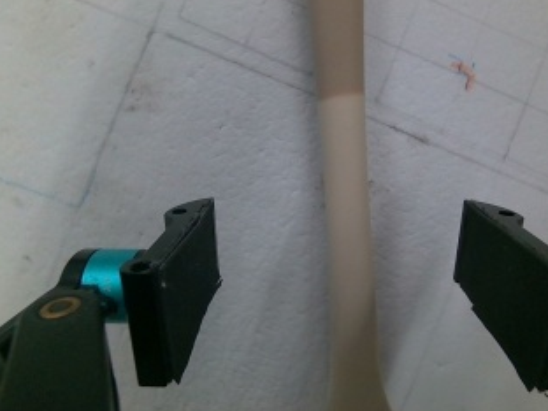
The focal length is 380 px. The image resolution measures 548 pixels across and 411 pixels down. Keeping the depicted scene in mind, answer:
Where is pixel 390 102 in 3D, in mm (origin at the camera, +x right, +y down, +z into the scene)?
(40, -35, 126)

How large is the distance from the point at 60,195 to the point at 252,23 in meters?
0.09

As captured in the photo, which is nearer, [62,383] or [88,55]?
[62,383]

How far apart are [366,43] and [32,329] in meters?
0.12

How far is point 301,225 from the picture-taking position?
128 millimetres

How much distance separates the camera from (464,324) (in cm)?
12.6

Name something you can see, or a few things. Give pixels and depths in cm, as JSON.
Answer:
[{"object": "pale shaft", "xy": [348, 259], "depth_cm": 10.8}]

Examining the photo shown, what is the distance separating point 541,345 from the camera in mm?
65

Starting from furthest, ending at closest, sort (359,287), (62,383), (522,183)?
(522,183) > (359,287) > (62,383)

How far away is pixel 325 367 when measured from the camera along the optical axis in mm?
127

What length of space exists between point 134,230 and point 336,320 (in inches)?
2.82

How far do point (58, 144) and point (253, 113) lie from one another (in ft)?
0.21

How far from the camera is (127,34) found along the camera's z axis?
12.9cm

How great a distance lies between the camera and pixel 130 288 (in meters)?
0.07

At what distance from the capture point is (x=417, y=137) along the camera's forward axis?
0.414 ft

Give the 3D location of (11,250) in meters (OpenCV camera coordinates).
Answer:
(-0.086, 0.015, 0.131)

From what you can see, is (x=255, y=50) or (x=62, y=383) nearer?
(x=62, y=383)

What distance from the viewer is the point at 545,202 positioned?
0.409ft
